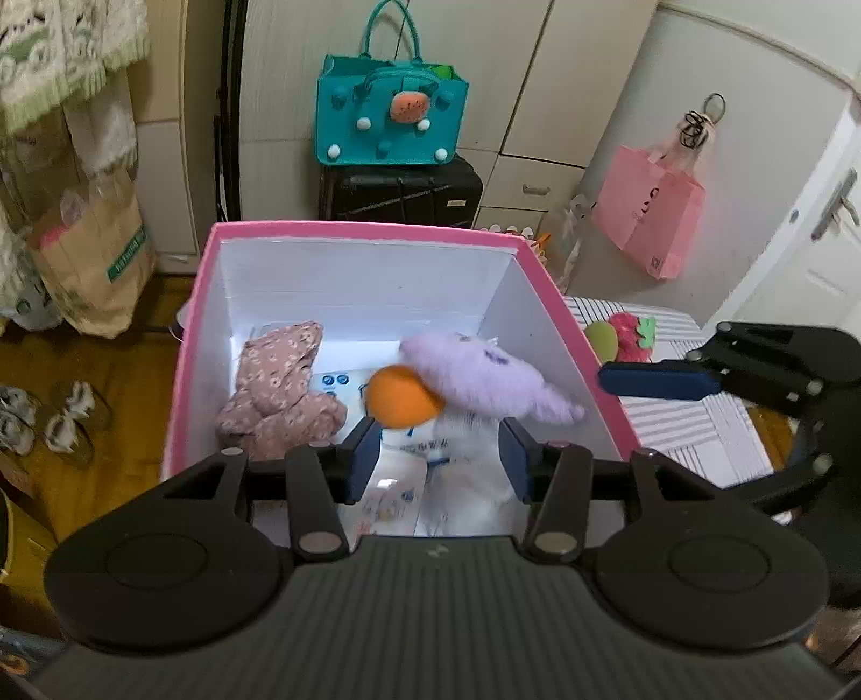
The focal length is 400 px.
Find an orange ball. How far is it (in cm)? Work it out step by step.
Position in the image: (401, 404)
Endpoints: (373, 374), (422, 424)
Apparent size = √((422 - 373)² + (424 - 374)²) = 70 px
Real size ≈ 4.0 cm
Depth = focal length × real size / apparent size = 400 × 4.0 / 70 = 22.9 cm
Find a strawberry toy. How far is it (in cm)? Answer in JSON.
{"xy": [629, 336], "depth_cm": 34.9}
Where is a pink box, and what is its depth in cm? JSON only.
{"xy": [366, 232], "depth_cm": 22.9}
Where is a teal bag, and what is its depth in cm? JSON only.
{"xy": [389, 121], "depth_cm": 68.5}
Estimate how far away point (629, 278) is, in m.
1.029
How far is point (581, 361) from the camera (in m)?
0.209
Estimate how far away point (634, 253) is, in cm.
92.2
